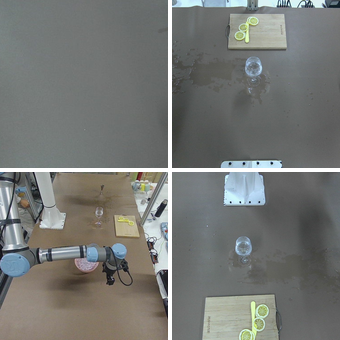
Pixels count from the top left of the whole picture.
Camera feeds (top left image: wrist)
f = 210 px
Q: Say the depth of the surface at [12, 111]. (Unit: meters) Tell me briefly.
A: 0.420 m, roughly.
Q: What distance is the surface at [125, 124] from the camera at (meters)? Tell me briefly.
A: 0.386 m.
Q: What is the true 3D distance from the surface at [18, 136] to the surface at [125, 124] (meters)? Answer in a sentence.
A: They're about 0.208 m apart.
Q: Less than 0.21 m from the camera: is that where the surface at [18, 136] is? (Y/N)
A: N
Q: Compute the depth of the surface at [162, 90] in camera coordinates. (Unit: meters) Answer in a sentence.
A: I'd estimate 0.380 m.
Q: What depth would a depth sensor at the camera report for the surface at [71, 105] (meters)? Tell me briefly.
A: Estimated at 0.403 m.
